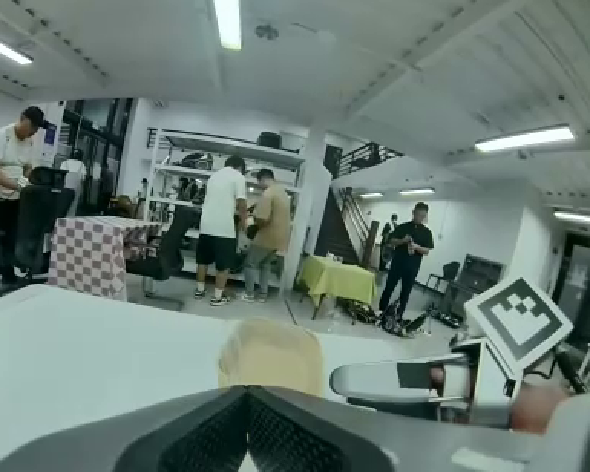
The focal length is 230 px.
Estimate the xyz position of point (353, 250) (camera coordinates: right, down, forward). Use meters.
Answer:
(1.592, 0.374, 6.376)

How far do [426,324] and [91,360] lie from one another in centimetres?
433.7

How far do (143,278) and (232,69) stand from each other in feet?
9.63

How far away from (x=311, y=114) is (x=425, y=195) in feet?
13.41

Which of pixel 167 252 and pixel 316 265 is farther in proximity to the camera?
pixel 316 265

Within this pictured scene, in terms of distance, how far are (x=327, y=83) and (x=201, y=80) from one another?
182.9 cm

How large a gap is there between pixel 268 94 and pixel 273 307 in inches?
126.16

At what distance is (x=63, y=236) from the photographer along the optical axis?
1.25 metres

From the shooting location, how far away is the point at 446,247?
522.7 cm

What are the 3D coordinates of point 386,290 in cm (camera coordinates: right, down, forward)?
(145.0, 80.8, 351.4)

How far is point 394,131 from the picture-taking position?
3893mm

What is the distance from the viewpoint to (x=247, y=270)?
2.70 meters

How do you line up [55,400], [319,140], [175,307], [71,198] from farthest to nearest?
[319,140] > [175,307] > [71,198] > [55,400]

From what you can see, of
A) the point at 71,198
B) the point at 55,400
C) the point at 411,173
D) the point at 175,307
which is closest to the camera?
the point at 55,400

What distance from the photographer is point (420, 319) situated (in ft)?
8.73

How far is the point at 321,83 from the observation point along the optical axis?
9.813ft

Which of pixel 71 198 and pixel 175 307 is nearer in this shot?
pixel 71 198

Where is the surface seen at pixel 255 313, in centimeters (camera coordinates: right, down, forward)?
(-42.3, 84.3, 240.0)

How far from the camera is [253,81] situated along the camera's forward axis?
314.0 centimetres

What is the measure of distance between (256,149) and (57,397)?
3.05 meters

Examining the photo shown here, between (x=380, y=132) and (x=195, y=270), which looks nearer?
(x=195, y=270)

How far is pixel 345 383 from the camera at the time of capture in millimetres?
167

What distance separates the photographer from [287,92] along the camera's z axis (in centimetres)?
336.3
